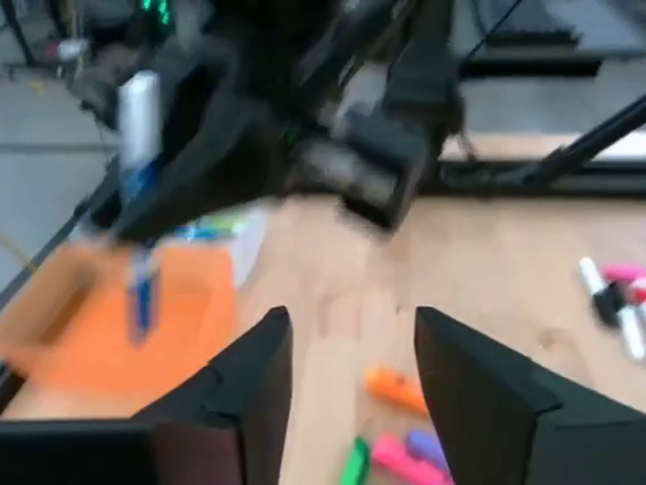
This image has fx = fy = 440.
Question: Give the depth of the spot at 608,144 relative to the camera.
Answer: 49.6 cm or so.

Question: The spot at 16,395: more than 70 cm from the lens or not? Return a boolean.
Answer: False

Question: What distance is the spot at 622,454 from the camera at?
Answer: That's 4.5 cm.

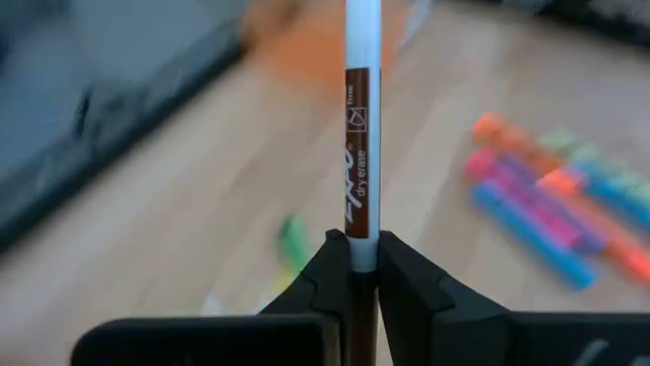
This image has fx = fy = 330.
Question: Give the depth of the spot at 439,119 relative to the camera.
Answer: 39.4 cm or so.

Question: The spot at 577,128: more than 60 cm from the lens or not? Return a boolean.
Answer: False

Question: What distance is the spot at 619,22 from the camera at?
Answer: That's 49.1 cm.

